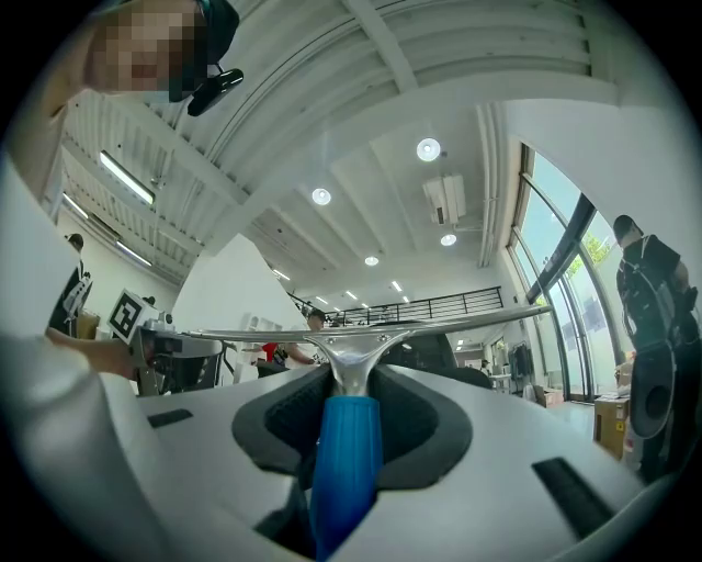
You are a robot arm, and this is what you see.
Looking through the camera, the spot at (x=423, y=293) is about 5.62 m away.
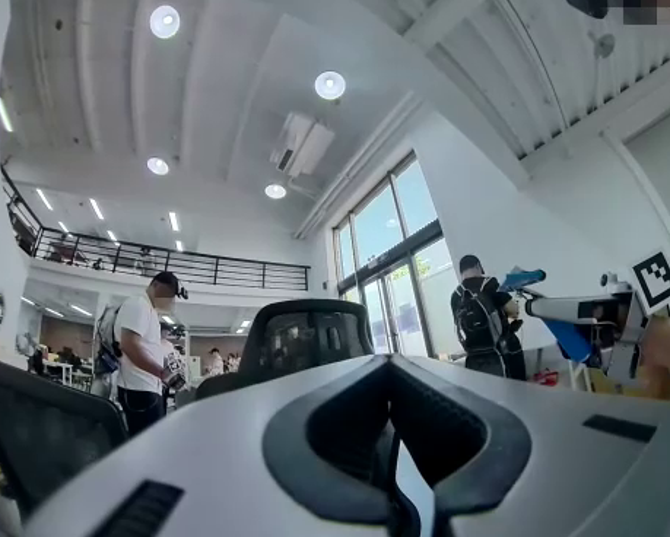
Looking through the camera, the spot at (x=292, y=178) is about 5.11 m away.
